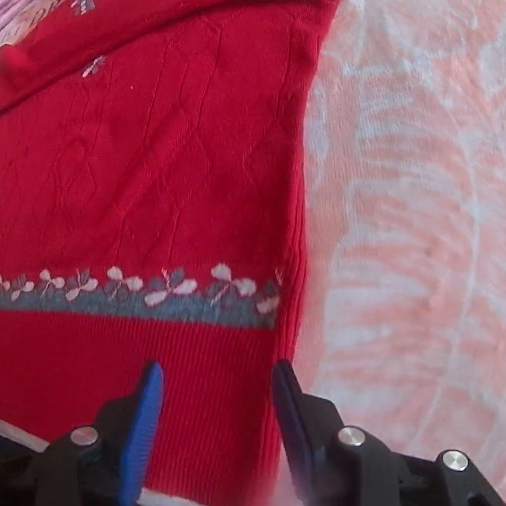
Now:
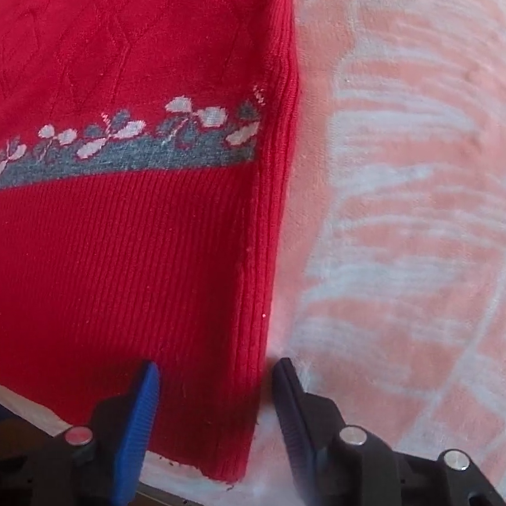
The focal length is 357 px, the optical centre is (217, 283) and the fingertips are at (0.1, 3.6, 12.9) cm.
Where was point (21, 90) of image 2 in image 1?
[85, 228]
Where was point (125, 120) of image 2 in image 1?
[181, 278]
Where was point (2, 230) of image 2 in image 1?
[81, 346]
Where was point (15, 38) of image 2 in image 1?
[70, 168]
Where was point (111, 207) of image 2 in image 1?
[175, 347]
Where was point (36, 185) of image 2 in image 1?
[111, 318]
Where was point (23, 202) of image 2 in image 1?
[98, 329]
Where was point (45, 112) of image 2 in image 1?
[111, 255]
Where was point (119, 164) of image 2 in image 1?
[179, 315]
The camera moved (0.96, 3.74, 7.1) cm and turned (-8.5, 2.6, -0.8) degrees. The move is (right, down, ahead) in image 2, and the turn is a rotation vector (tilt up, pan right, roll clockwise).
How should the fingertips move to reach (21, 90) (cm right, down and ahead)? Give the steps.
Same point in image 1: (85, 228)
Lens distortion: too large to triangulate
Estimated depth ≈ 17.1 cm
Right of the camera ≈ -12.0 cm
Down from the camera ≈ -11.8 cm
From the fingertips = (right, down, depth) - fingertips = (-12.0, -11.8, 17.1) - (0.1, 3.6, 12.9) = (-12.1, -15.4, 4.2) cm
Between the fingers? no
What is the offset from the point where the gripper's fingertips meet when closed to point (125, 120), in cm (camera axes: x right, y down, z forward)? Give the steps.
Same point in image 1: (181, 278)
Lens distortion: too large to triangulate
Estimated depth ≈ 14.3 cm
Right of the camera ≈ -4.1 cm
Down from the camera ≈ -7.2 cm
From the fingertips = (right, down, depth) - fingertips = (-4.1, -7.2, 14.3) - (0.1, 3.6, 12.9) = (-4.2, -10.8, 1.4) cm
Between the fingers? no
